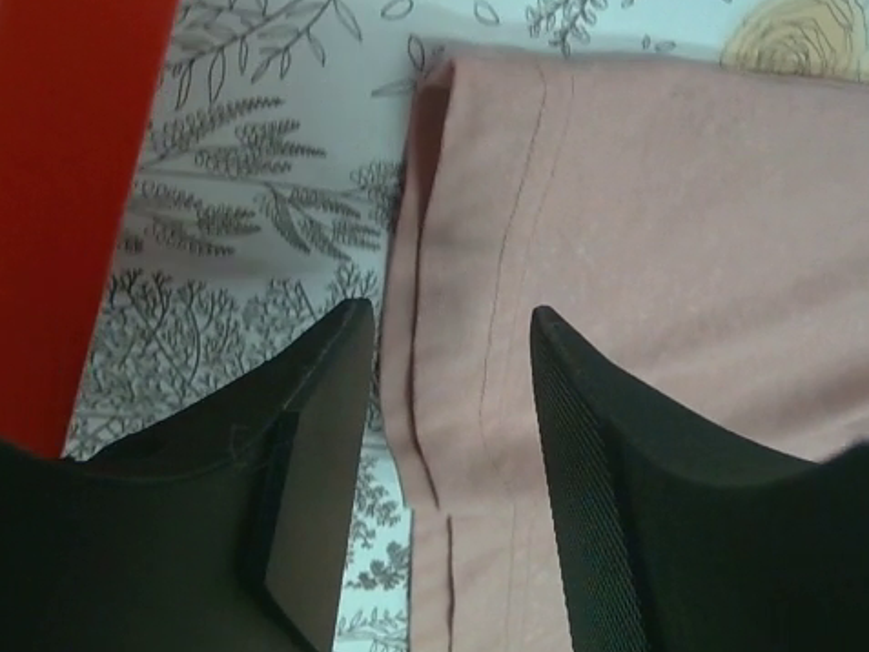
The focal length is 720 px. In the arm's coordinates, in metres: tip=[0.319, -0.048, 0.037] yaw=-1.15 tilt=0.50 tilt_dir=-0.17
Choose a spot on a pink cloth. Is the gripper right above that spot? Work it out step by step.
Pink cloth: at (807, 255)
Going straight down, the gripper lands at: (420, 271)
Offset right in the picture ≈ 0.110 m
Offset up in the picture ≈ -0.011 m, ignoring height (the point only appears above the landing spot because of the viewpoint)
Picture right, in the arm's axes = (cos(yaw), sin(yaw)) = (cos(-1.15), sin(-1.15)) = (0.408, -0.913)
Picture up, in the arm's axes = (-sin(yaw), cos(yaw)) = (0.913, 0.408)
Move = offset right · picture right + offset up · picture up = 0.110 · (0.408, -0.913) + (-0.011) · (0.913, 0.408) = (0.035, -0.105) m
Goal = tip + move = (0.319, -0.048) + (0.035, -0.105) = (0.354, -0.153) m
Distance to move = √(0.035² + (-0.105)²) = 0.111 m
Lined up (within 0.02 m)? 0.111 ≥ 0.02, so no
